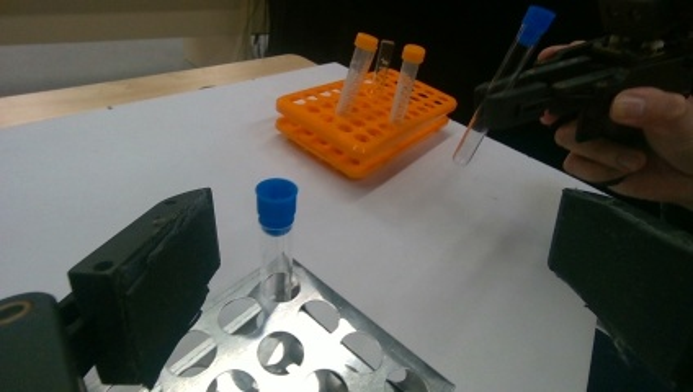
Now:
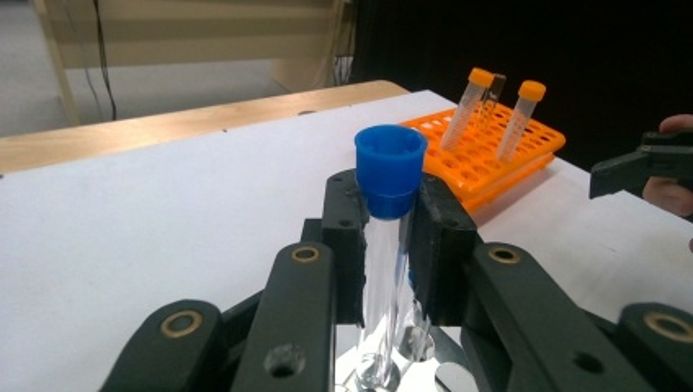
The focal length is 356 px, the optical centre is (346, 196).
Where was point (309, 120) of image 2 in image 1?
[208, 94]
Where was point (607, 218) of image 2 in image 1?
[493, 171]
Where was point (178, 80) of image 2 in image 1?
[72, 63]
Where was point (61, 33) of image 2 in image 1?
out of view
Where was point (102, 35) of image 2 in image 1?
out of view
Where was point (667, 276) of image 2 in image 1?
[537, 216]
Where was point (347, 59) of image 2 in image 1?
[264, 37]
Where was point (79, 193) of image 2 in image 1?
out of view
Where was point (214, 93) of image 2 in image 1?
[119, 77]
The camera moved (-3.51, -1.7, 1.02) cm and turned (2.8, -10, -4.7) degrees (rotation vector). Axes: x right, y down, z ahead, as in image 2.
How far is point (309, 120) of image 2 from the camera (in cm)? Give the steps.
In image 1: (208, 94)
Lens distortion: small
Corrected for the turn = (208, 94) rotated by (-2.8, 10, 4.7) degrees = (284, 109)
Disparity in x = 284 - 309 = -25 px
Pixels from centre = 284 - 346 = -62 px
Depth = (focal length * move right - pixels from centre * move ahead) / disparity = (356 * (-3.51) - (-62) * 1.02) / (-25) = (-1249.56 - (-63.24)) / (-25) = -1186.32 / (-25) = 47.5 cm
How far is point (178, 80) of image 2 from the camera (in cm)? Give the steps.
In image 1: (72, 63)
Lens distortion: small
Corrected for the turn = (72, 63) rotated by (-2.8, 10, 4.7) degrees = (173, 78)
Disparity in x = 173 - 178 = -5 px, too small to triangulate
Depth by eye: about 166.8 cm
